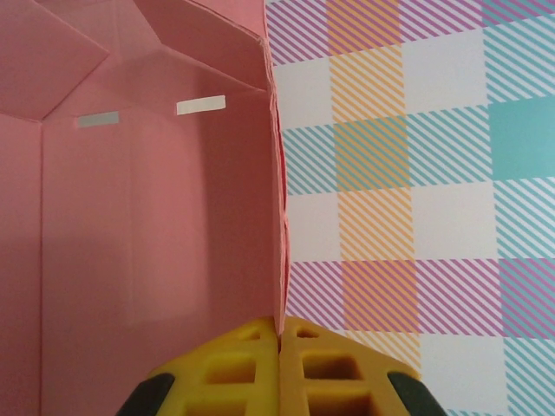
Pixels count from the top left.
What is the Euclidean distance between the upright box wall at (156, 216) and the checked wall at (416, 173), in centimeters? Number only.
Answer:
33.6
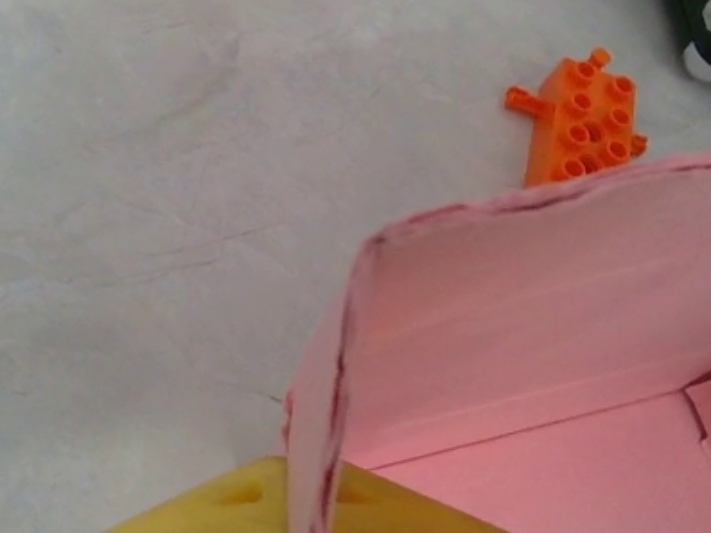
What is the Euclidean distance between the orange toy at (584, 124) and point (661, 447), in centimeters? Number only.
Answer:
11.8
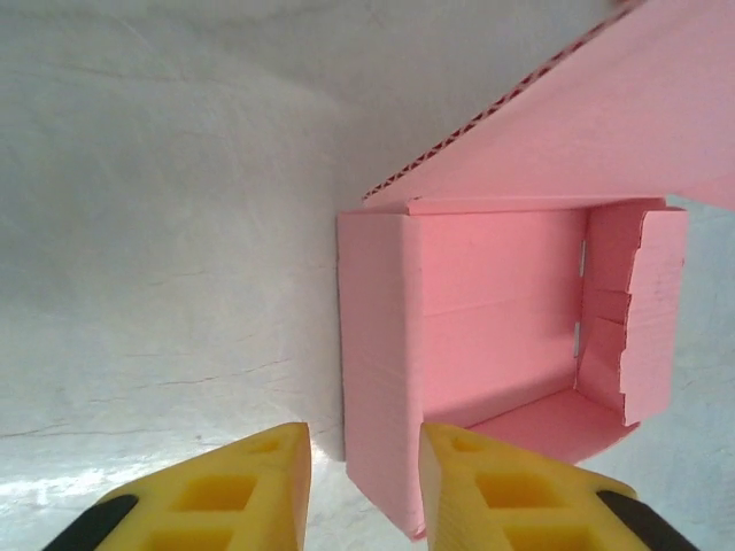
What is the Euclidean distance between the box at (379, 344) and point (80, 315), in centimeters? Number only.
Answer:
8.6
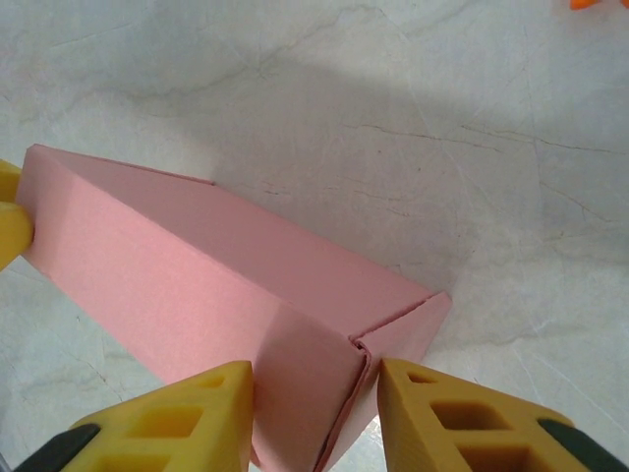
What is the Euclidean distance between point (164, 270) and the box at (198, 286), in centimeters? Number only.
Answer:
1.4
